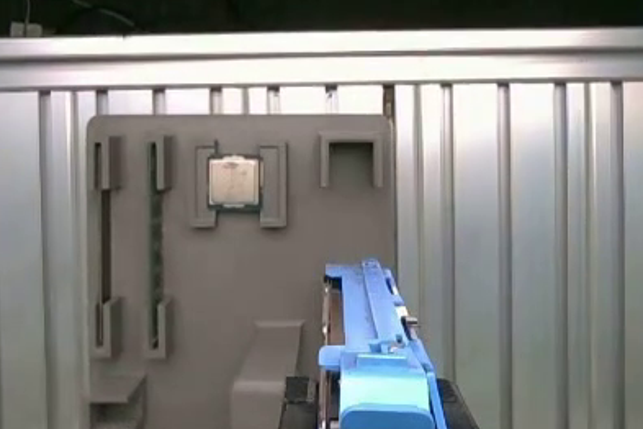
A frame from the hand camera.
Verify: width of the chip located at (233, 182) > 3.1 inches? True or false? False
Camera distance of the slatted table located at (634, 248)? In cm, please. 45.3 centimeters
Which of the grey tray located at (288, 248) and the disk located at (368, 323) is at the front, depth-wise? The disk
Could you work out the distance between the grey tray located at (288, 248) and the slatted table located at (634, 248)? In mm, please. 242 millimeters
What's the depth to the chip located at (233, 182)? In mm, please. 429 millimeters
